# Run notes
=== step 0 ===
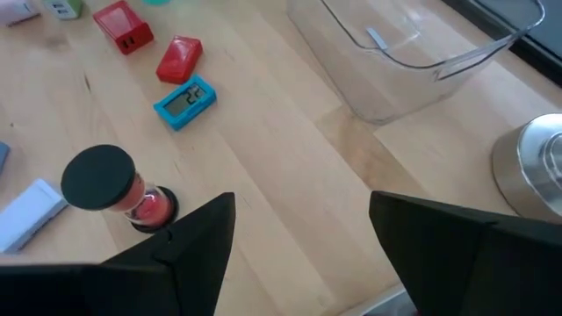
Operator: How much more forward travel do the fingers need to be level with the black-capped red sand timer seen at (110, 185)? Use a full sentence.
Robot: The forward offset of the black-capped red sand timer seen at (110, 185) from the gripper's fingertips along the gripper's pointing direction is 7.3 cm.
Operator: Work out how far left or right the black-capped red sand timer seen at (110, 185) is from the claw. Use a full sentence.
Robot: The TCP must translate sideways to align with the black-capped red sand timer seen at (110, 185), by 12.3 cm left.
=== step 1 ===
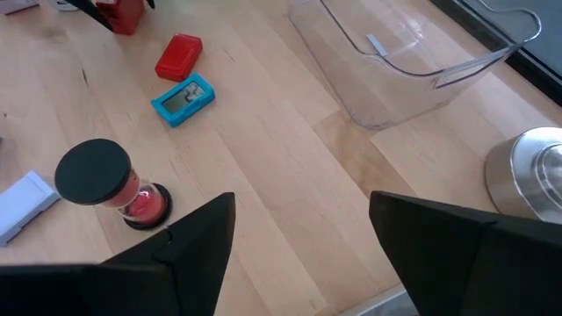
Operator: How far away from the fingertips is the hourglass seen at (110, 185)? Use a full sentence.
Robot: The Euclidean distance from the gripper fingertips to the hourglass seen at (110, 185) is 14.3 cm.
